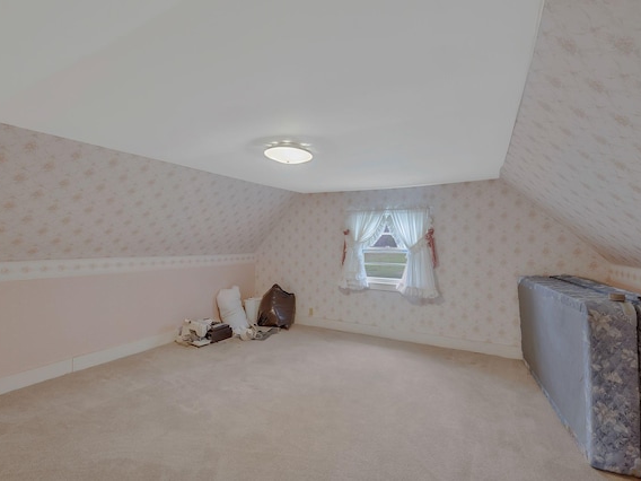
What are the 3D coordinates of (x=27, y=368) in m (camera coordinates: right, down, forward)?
(-2.67, 1.17, 2.87)

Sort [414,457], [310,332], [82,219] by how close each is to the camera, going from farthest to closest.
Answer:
[310,332]
[82,219]
[414,457]

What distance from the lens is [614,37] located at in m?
1.08

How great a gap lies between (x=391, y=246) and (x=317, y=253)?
1.12m

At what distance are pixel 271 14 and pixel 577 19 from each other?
1008mm

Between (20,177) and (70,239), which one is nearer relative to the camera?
(20,177)

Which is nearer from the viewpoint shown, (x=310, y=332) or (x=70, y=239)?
(x=70, y=239)

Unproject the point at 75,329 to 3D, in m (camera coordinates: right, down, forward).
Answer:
(-2.51, 0.90, 3.23)

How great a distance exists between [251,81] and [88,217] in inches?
92.6

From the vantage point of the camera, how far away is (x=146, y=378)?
3.07 m

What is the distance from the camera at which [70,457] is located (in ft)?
6.32

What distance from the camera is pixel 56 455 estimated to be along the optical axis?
1939 millimetres

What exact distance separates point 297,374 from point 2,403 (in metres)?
2.44

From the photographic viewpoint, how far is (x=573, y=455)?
213 centimetres

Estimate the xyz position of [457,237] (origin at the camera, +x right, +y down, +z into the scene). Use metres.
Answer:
(1.70, -0.04, 4.13)

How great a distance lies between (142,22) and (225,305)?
4042 mm

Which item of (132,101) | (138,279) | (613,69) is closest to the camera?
(613,69)

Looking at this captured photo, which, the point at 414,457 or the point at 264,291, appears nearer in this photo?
the point at 414,457

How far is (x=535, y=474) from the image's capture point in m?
1.95

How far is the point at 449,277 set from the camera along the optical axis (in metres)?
4.17

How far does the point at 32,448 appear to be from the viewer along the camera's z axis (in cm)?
199

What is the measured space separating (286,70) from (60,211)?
8.12 feet

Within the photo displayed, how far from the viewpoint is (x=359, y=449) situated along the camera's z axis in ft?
6.94
